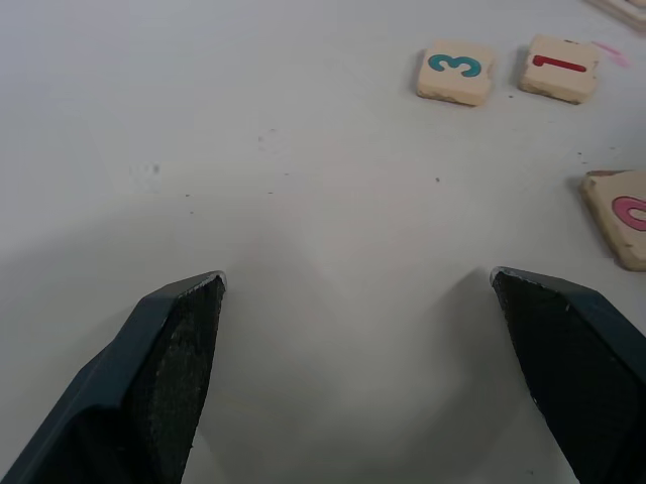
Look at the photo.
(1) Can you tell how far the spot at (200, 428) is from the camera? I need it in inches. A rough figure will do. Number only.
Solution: 3
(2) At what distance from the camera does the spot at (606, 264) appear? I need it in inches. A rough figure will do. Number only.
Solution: 4
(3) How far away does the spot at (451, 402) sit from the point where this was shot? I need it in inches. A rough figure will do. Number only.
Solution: 3
